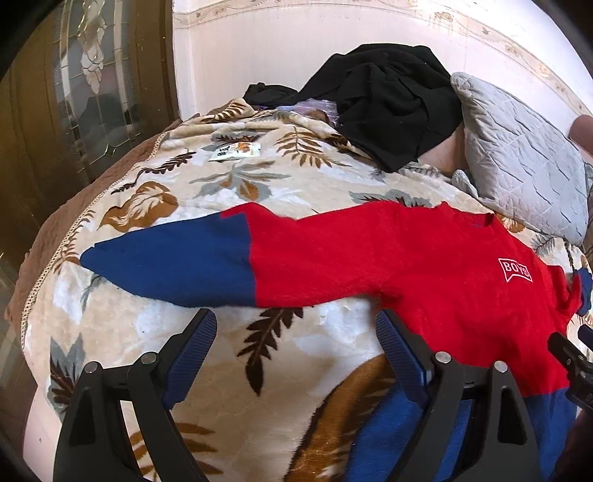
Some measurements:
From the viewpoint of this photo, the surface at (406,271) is 0.219 meters away.
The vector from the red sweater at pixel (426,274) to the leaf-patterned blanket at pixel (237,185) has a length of 0.291 meters.
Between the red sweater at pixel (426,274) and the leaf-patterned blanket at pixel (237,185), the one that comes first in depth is the red sweater.
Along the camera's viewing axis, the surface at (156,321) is 0.176 meters out.
